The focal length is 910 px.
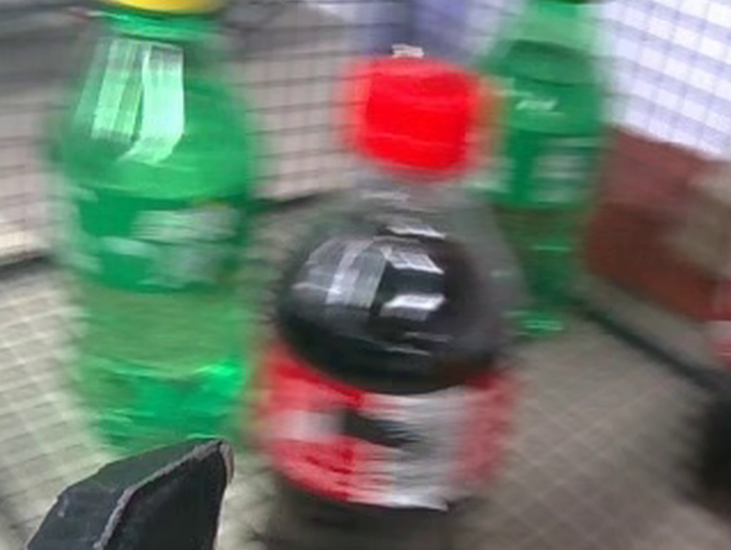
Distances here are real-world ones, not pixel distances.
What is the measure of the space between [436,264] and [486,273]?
0.012 m

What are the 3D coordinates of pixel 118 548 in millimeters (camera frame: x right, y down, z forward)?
(-19, 22, 71)

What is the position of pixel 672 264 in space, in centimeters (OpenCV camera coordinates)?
(14.1, -0.5, 40.8)

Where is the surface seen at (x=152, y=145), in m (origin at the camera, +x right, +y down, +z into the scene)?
(-0.055, -0.033, 0.249)

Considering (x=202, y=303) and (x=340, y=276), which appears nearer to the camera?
(x=340, y=276)

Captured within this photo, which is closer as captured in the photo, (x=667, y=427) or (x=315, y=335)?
(x=315, y=335)

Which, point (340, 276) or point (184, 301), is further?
point (184, 301)

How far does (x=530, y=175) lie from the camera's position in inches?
13.67

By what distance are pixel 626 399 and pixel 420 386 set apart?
0.642 ft

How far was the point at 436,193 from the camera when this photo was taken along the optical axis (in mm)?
194

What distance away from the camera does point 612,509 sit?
305mm

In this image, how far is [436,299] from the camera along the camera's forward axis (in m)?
0.191

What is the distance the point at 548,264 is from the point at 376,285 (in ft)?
0.634

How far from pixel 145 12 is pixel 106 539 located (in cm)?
19.8

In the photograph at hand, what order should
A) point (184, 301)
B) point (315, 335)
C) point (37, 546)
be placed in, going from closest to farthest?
1. point (37, 546)
2. point (315, 335)
3. point (184, 301)

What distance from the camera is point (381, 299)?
192 millimetres

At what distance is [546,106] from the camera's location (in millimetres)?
340

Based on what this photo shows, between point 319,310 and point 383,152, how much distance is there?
0.117 feet

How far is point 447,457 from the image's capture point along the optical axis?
20.1 cm

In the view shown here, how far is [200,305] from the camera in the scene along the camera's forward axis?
10.72 inches

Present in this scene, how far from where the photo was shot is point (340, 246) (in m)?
0.198

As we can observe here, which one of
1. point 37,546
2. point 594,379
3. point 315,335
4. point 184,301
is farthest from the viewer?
point 594,379
